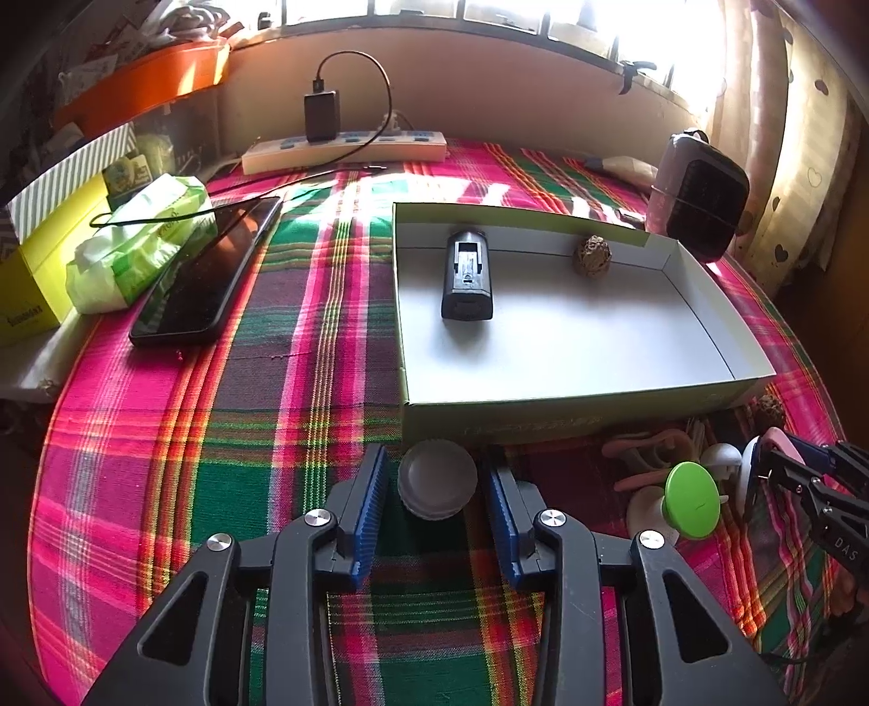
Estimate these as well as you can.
Q: With the white cap near (435, 474) as the destination, does the box near (574, 354) travel closer to the camera or farther from the camera?
A: Closer.
Q: Please say whether the white cap near (435, 474) appears left or right of the phone in the photo.
A: Right.
Q: Is the white cap near (435, 474) narrow enough to fit between the fingers when they open to 1.4 centimetres?
A: No.
Q: Find the phone in the image. Is the box near (574, 354) to the right or left of it?
A: Right.
Q: Please state whether the phone is down or up from the white cap near (435, 474) in the image frame.
A: Up.
